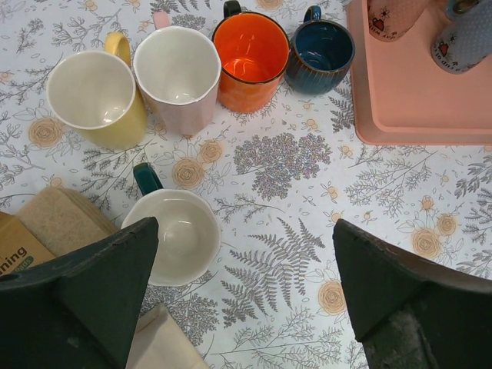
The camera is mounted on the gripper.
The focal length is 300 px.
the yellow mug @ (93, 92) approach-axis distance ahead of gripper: 21.3 centimeters.
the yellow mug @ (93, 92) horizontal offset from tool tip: 17.2 centimeters left.
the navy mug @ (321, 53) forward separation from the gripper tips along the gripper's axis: 33.0 centimeters.
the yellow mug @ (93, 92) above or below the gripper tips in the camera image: Above.
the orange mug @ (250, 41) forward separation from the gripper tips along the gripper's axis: 29.6 centimeters.
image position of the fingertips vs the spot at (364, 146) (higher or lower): Lower.
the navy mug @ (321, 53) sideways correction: 10.4 centimeters right.
